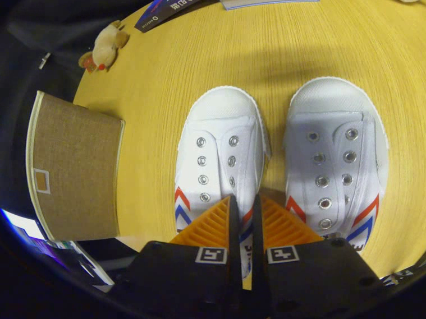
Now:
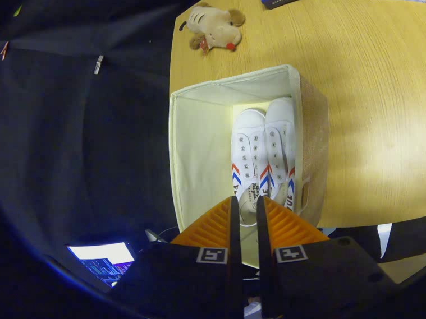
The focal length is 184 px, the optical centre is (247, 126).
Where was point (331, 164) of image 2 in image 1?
[119, 190]
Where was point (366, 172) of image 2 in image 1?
[141, 210]
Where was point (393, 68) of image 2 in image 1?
[187, 95]
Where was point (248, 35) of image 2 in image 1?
[119, 57]
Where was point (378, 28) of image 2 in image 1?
[200, 47]
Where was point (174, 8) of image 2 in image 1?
[111, 20]
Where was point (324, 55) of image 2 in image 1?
[141, 81]
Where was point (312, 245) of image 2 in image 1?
on the gripper
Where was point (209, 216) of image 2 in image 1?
on the gripper
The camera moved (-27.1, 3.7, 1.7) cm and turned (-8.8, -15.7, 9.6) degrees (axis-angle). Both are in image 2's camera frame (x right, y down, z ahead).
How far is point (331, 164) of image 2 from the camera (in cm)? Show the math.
Same point in image 1: (119, 190)
Lens distortion: too large to triangulate
Depth ≈ 29.3 cm
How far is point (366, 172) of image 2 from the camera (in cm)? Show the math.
Same point in image 1: (141, 210)
Lens distortion: too large to triangulate
Depth ≈ 25.4 cm
